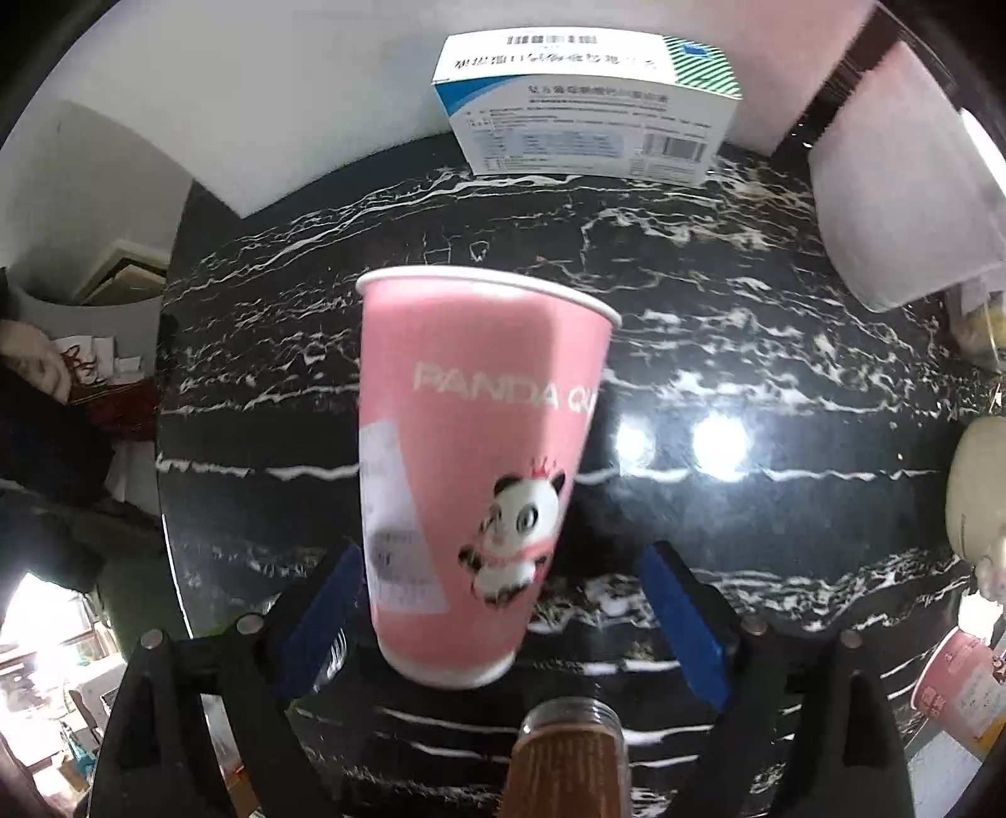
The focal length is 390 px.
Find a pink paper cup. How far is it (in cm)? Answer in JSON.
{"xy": [477, 440], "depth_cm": 9.4}
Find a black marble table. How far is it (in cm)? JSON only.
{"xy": [754, 352], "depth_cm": 14.9}
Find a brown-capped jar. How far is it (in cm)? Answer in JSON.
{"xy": [569, 756], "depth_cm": 12.2}
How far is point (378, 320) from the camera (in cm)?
9.5
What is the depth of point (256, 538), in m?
0.202
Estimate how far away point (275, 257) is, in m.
0.195
